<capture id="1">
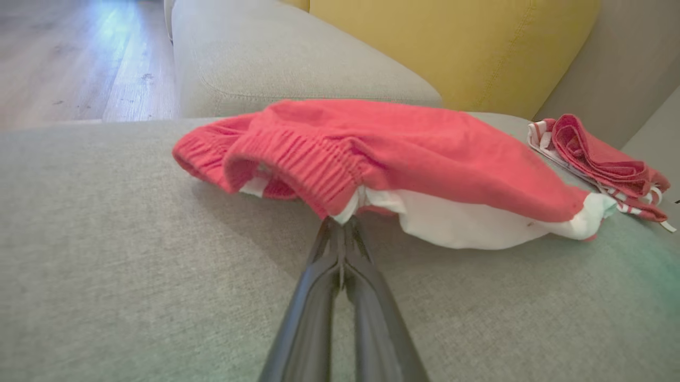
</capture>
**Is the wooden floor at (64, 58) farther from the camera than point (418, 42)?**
Yes.

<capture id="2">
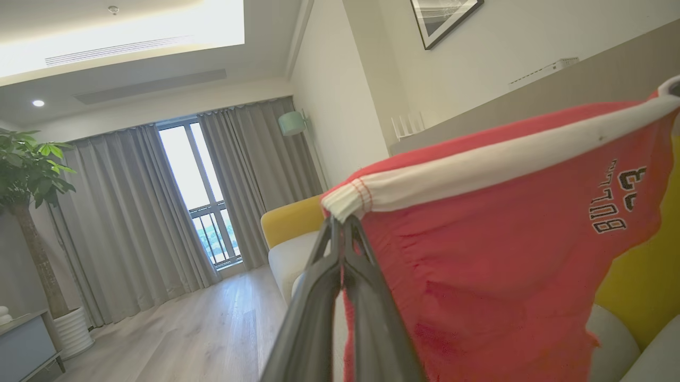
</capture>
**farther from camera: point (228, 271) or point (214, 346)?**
point (228, 271)

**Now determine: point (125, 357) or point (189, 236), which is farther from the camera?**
point (189, 236)

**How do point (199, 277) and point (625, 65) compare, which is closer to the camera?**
point (625, 65)

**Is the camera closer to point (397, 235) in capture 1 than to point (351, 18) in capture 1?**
Yes.

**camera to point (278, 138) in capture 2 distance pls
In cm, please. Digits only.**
343.0

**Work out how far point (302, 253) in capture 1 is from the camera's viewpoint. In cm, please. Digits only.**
13.8

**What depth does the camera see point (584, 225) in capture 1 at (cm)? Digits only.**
16.6

